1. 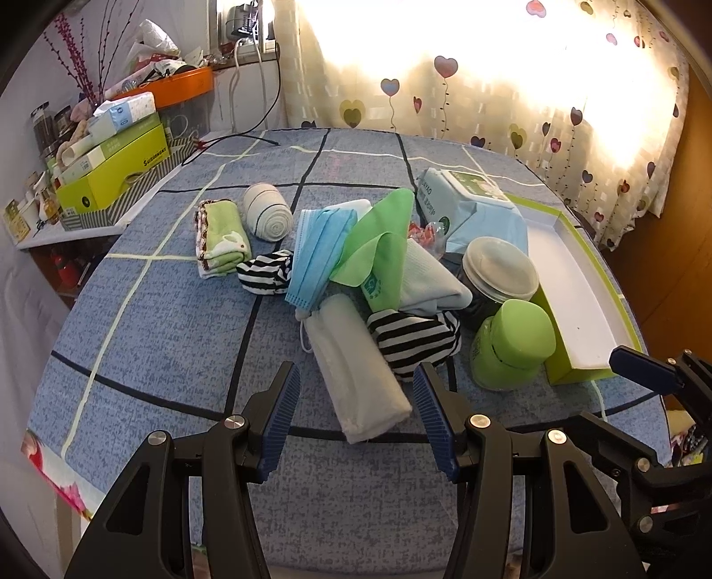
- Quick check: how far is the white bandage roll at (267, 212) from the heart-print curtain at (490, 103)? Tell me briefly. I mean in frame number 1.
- ~26 in
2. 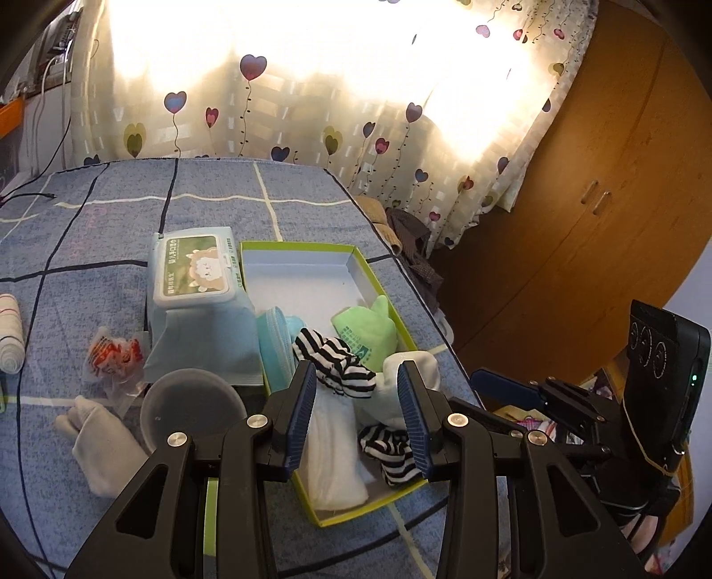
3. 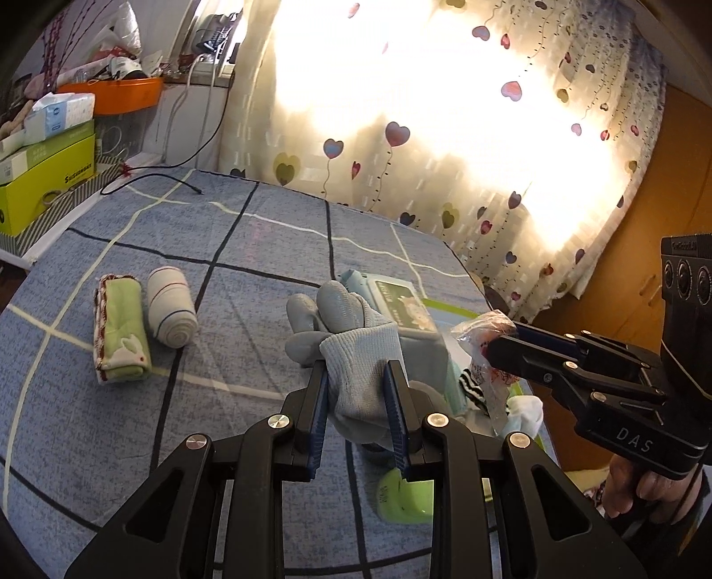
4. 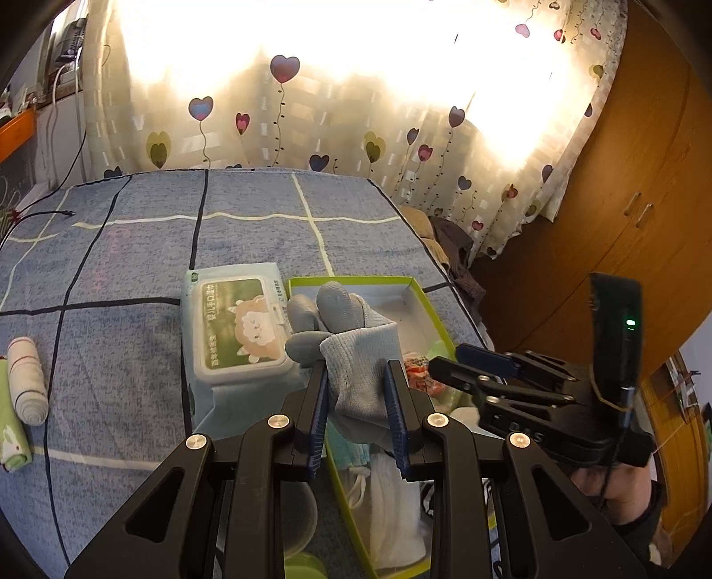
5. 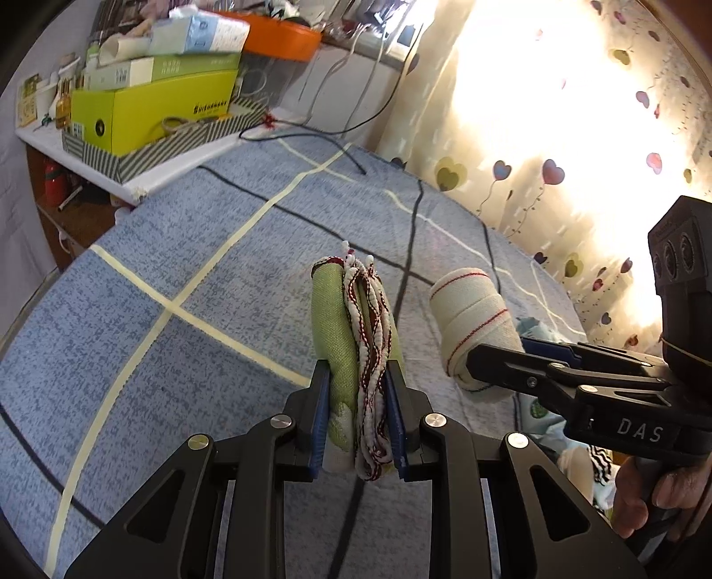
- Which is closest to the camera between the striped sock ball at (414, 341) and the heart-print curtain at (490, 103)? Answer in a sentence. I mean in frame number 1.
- The nearer one is the striped sock ball.
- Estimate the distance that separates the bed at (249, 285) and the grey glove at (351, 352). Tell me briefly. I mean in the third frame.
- 9 in or so.
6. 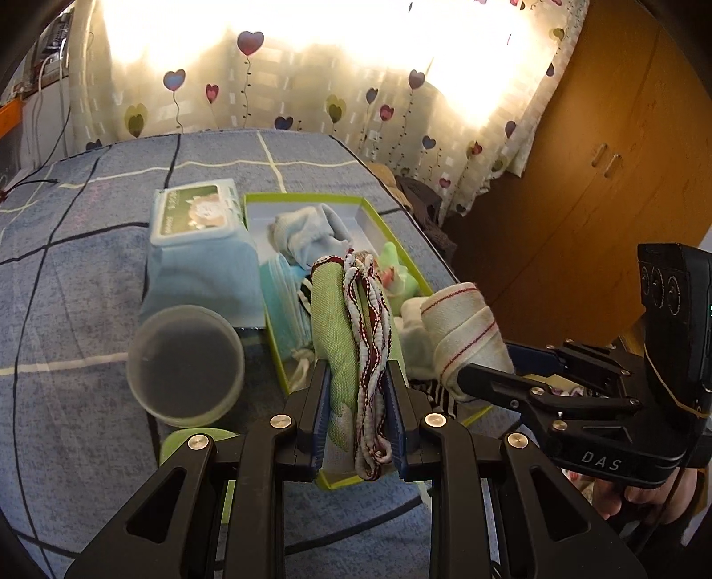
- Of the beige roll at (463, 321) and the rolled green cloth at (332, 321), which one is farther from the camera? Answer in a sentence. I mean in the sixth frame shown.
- The beige roll is further.
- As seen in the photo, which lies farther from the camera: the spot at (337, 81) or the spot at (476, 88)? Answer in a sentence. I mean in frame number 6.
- That's the spot at (476, 88).
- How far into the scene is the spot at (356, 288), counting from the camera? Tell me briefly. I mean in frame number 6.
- Somewhere near 5 in.
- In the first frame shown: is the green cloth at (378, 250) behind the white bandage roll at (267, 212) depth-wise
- no
